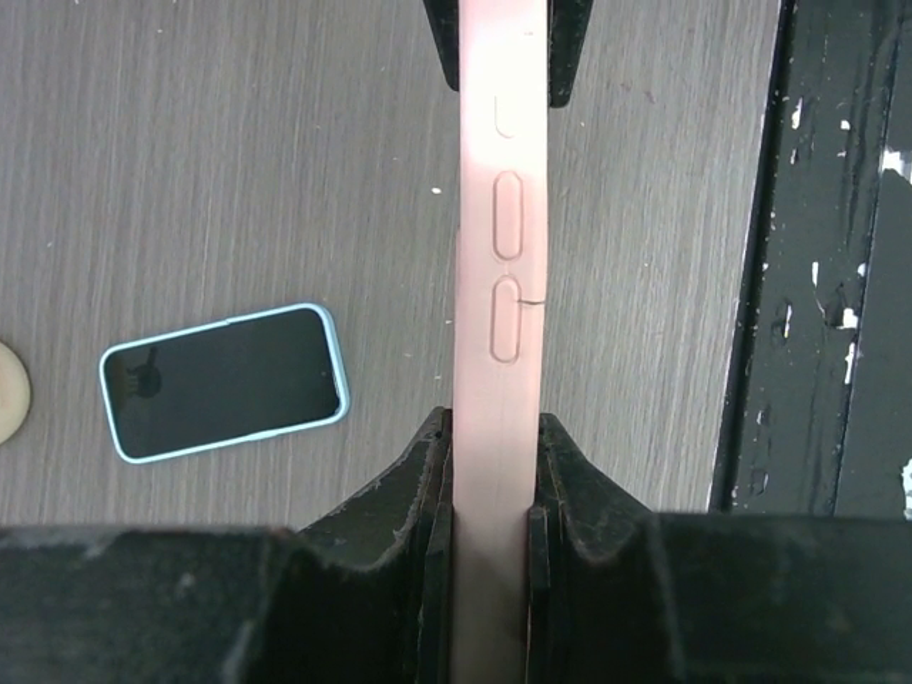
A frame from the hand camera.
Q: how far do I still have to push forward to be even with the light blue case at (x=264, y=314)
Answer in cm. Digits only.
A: 17.5
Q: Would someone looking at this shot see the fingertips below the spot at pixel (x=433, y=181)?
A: yep
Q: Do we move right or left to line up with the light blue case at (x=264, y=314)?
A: left
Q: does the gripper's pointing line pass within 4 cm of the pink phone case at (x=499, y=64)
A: nope
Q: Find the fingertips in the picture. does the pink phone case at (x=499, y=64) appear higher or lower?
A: higher
